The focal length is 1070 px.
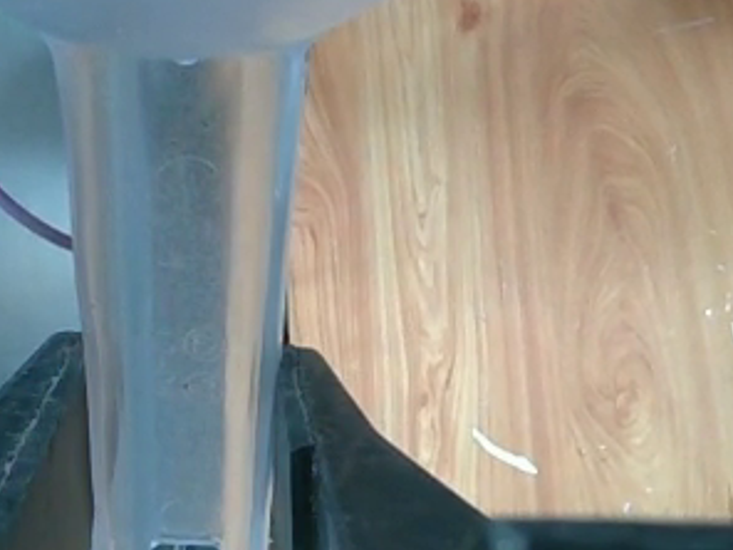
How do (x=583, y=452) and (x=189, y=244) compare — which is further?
(x=583, y=452)

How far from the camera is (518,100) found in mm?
499

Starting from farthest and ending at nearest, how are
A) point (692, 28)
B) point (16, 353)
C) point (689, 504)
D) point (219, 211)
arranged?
point (16, 353) → point (692, 28) → point (689, 504) → point (219, 211)

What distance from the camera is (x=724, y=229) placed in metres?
0.437

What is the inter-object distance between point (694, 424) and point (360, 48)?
9.92 inches

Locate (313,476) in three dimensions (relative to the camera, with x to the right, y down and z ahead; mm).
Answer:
(-5, 18, 96)

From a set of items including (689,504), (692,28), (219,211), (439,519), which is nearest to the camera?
(439,519)

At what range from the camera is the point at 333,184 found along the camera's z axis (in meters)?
0.546

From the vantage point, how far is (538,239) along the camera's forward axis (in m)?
0.480

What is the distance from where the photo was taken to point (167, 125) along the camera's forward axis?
10.3 cm

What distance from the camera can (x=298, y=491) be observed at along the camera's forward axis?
0.314 feet

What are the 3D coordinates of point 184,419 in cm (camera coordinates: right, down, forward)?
(-2.2, 1.7, 12.6)

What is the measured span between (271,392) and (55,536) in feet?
0.119

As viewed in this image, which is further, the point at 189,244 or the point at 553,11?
the point at 553,11

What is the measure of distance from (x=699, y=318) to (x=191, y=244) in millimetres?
355

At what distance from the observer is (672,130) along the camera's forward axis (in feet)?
1.498

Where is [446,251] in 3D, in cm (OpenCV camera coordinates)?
(3.6, -1.1, 50.4)

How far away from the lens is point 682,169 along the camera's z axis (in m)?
0.452

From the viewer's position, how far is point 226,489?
13.3cm

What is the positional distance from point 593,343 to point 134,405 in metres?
0.353

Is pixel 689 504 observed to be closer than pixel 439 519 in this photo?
No

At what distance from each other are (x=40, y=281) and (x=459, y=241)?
0.293 meters

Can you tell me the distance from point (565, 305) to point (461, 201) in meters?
0.073
